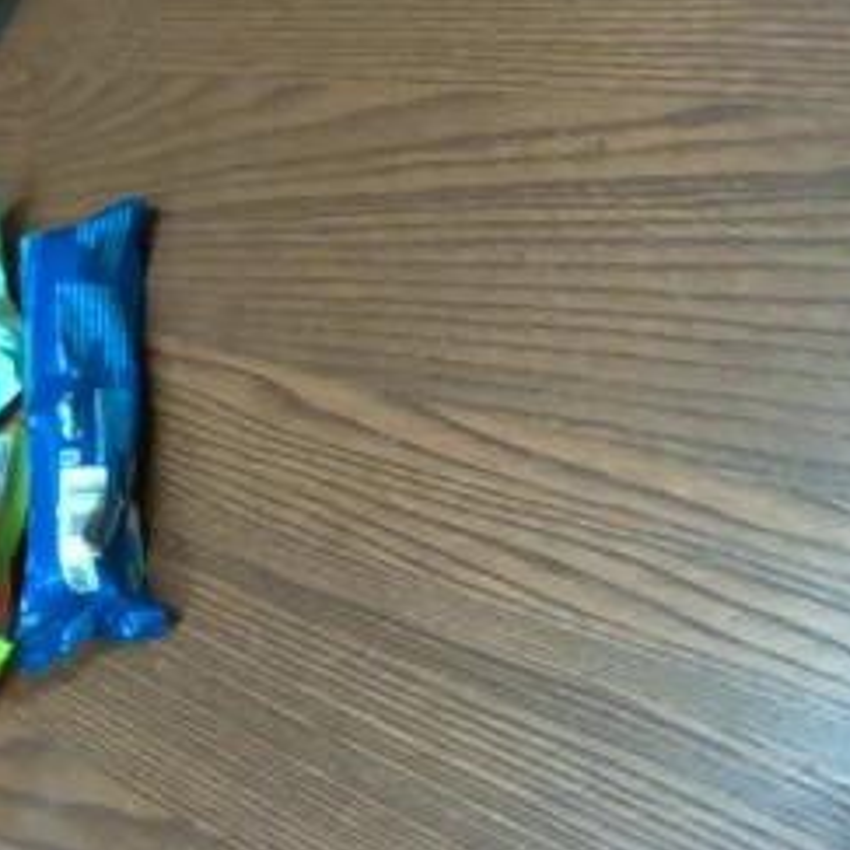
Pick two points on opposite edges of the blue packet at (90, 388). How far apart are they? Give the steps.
Real size ≈ 17.4 cm
Edge pixels: (90, 218), (90, 638)
Size in pixels = 638 - 218 = 420 px
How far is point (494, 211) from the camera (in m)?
0.406
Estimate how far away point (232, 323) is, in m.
0.454
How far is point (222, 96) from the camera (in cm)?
50.0
